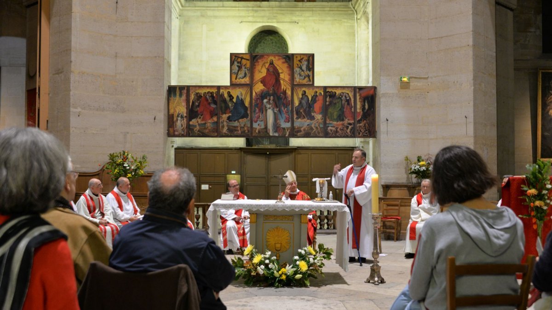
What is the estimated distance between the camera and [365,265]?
9.00m

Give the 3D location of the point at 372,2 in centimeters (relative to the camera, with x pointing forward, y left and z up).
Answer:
(1488, -255, 403)

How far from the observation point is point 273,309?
562 cm

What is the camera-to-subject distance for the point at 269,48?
19.4 meters

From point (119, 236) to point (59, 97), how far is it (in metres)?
11.6

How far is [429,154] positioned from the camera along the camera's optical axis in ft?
44.5

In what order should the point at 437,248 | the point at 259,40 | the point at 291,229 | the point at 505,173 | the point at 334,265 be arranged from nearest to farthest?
the point at 437,248
the point at 291,229
the point at 334,265
the point at 505,173
the point at 259,40

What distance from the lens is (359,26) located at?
1841 cm

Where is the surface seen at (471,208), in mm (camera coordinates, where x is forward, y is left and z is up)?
(2562, -893, -245)

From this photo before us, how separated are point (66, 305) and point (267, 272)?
5195 millimetres

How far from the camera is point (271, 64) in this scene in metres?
14.2

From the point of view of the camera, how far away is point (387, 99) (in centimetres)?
1378

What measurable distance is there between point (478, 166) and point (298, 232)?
4.83m

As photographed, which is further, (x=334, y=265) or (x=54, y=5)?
(x=54, y=5)

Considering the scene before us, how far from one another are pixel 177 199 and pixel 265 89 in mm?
11642

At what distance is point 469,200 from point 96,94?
12.2m

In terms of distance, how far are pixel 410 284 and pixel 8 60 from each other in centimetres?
1723

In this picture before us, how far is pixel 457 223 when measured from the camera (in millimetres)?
2508

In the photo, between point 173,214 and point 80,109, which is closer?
point 173,214

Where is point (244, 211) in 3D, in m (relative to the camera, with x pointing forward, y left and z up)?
(10.56, 0.59, -1.06)

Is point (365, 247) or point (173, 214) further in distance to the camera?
point (365, 247)

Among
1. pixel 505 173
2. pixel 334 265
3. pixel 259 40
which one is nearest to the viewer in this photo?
pixel 334 265

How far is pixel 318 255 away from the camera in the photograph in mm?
7438
